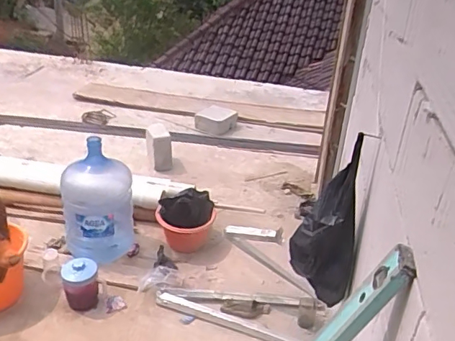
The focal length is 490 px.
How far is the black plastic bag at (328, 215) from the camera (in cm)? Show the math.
Opposite edges: (358, 135), (344, 296)
Real size ≈ 41.7 cm
Size in the image = √((358 - 344)² + (296 - 135)²) = 162 px
Distance = focal length × real size / size in the image = 490 × 41.7 / 162 = 126.1 cm
